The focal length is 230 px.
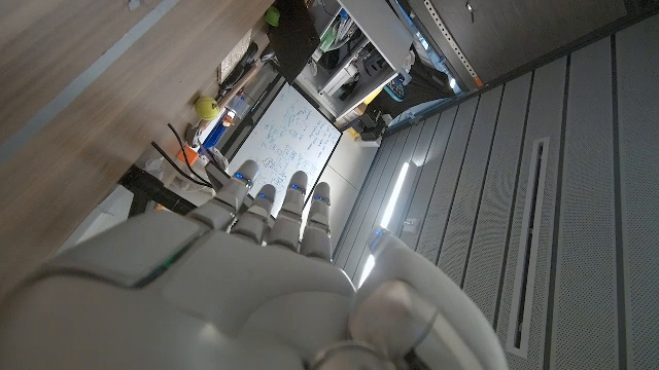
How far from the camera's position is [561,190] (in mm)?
1205

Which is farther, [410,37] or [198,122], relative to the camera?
[410,37]

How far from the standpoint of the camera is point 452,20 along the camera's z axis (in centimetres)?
177.0

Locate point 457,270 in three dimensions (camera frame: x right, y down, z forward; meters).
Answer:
(0.819, 0.458, 1.408)

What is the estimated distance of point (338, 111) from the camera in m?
2.404

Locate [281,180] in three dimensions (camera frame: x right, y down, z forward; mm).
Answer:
(-393, -86, 2066)

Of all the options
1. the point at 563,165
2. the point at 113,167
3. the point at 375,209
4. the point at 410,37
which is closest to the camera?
the point at 113,167

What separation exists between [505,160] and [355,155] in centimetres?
142.8

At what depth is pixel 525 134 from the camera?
1527mm

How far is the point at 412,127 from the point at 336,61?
1081 millimetres

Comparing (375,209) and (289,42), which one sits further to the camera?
(375,209)

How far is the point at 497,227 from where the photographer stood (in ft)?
4.448

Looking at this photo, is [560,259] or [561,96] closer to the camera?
[560,259]

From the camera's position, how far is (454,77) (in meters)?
2.101

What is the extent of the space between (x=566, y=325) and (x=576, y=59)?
5.283 ft

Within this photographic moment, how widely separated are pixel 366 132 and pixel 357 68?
64.3 centimetres

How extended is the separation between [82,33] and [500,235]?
5.561ft

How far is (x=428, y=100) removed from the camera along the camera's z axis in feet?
6.890

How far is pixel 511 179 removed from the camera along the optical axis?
144.6cm

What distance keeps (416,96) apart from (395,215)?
40.61 inches

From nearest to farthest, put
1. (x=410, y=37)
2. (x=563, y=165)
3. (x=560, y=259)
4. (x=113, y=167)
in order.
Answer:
(x=113, y=167) < (x=560, y=259) < (x=563, y=165) < (x=410, y=37)

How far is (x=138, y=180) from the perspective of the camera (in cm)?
47.2

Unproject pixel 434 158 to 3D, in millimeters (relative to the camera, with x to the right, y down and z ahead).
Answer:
(992, -268, 2075)
